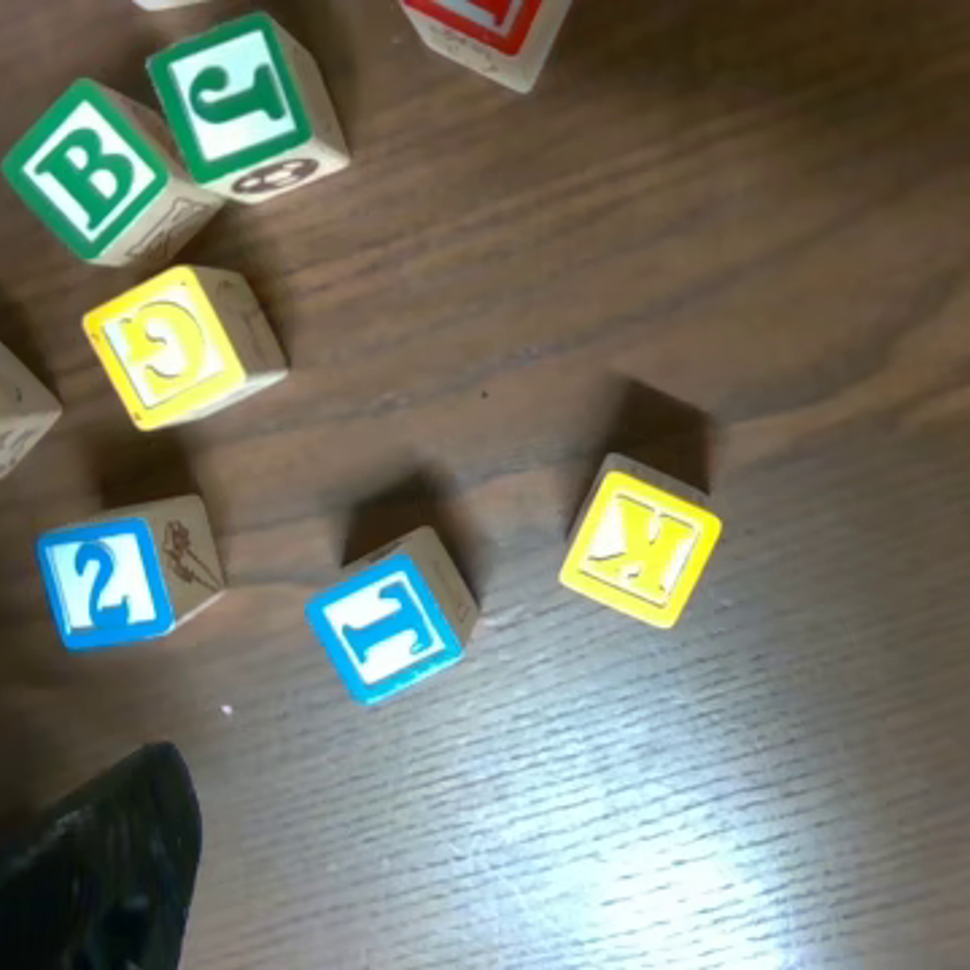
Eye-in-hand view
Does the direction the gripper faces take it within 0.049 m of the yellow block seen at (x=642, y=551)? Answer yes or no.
Yes.

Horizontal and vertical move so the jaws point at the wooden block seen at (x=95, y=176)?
Left by 0.110 m; up by 0.052 m.

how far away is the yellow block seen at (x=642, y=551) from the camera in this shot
0.206 m.

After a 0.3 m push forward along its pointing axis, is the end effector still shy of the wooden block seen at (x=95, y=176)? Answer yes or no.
No.

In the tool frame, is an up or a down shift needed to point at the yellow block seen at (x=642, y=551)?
Down.

